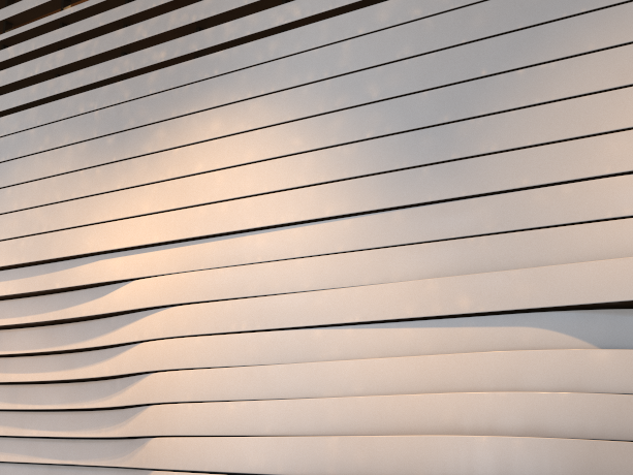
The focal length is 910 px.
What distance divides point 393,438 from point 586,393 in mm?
717

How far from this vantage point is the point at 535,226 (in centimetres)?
398

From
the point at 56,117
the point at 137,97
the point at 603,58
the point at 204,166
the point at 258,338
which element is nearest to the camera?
the point at 603,58

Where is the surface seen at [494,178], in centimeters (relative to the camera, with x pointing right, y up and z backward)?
(77, 25, -412)

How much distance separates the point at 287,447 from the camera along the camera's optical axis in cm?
390

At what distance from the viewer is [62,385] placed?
5.80 metres

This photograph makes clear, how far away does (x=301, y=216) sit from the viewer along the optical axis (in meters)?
4.62

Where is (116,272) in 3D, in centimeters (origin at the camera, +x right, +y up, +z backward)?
(-117, -20, -526)

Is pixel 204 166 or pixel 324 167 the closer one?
pixel 324 167

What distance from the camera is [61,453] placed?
593 cm

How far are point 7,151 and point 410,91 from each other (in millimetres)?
2913

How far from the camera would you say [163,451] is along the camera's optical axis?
4723 millimetres

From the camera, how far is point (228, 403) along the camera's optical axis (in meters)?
4.45

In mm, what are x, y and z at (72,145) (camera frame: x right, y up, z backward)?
(-1511, 574, -5648)

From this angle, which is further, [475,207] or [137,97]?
[137,97]

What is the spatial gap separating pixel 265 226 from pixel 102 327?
1.35 metres

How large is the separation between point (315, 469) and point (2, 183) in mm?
3308

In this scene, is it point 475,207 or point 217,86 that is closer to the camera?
point 475,207

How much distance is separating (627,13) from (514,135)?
0.63 m

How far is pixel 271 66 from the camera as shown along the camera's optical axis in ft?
16.2

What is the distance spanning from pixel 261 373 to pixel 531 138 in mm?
1632

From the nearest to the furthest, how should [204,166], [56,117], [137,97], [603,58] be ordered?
[603,58], [204,166], [137,97], [56,117]

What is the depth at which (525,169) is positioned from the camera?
4.06 metres
